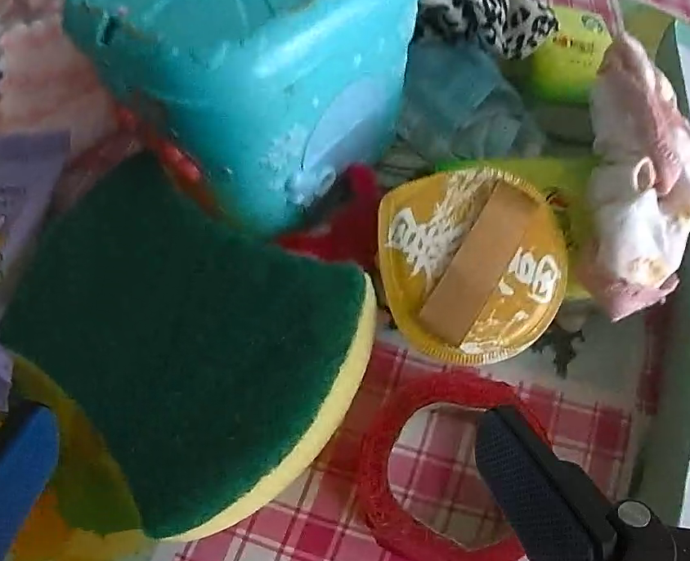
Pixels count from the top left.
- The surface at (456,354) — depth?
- The surface at (456,354) appears at a camera distance of 4.7 inches.
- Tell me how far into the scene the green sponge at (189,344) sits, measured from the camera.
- The distance from the camera to the green sponge at (189,344) is 4.2 inches.
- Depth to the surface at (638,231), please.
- The surface at (638,231) has a depth from the camera of 4.5 inches.
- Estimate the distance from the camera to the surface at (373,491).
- Along the camera's viewing axis, the surface at (373,491) is 4.7 inches out.
